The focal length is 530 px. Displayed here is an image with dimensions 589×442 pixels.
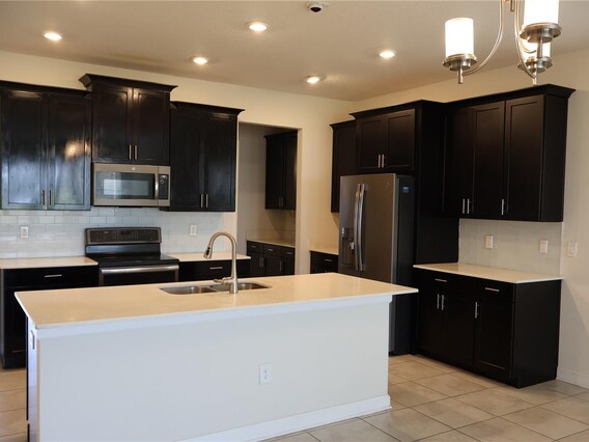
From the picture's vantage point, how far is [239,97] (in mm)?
5954

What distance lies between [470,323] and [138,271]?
2982 millimetres

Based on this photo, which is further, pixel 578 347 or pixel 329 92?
pixel 329 92

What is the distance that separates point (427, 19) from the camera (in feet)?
12.1

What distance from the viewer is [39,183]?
182 inches

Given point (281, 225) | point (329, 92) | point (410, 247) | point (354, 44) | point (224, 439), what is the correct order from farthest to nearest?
point (281, 225), point (329, 92), point (410, 247), point (354, 44), point (224, 439)

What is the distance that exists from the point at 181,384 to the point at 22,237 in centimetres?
281

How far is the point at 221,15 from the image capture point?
370cm

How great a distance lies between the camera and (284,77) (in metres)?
5.52

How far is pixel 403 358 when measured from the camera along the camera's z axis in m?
5.06

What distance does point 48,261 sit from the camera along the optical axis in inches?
182

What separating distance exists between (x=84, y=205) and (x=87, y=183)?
21 cm

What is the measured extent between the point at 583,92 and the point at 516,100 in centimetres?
51

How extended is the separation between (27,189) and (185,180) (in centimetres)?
142

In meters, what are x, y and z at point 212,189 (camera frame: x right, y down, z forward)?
(-0.85, -0.33, 5.46)

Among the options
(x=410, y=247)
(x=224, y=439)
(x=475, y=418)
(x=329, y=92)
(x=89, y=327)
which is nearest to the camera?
(x=89, y=327)

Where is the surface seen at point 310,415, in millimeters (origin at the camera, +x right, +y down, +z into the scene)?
(104, 1253, 3388)

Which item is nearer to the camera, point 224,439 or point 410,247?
point 224,439

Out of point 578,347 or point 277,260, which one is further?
point 277,260

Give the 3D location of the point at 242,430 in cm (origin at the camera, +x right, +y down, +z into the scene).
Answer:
(-31, 124, 312)

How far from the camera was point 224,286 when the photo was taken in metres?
3.63

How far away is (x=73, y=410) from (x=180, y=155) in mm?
3106

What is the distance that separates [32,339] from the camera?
8.85ft
